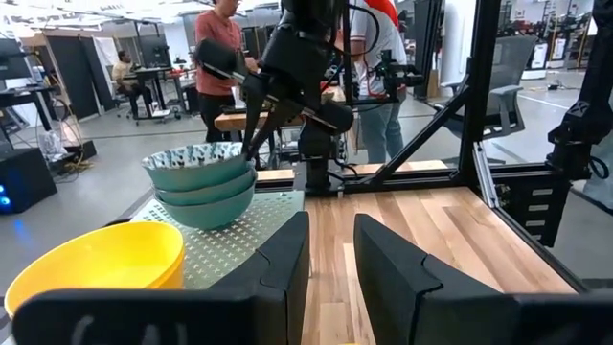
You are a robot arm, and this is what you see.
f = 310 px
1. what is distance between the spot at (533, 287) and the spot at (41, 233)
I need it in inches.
131.1 inches
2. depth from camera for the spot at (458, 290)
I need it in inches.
2.3 inches
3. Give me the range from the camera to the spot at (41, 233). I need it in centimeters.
255.9 centimeters
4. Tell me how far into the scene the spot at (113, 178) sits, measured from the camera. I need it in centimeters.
361.0 centimeters
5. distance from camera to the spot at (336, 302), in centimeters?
46.5 centimeters
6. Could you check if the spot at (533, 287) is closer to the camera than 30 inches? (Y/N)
Y
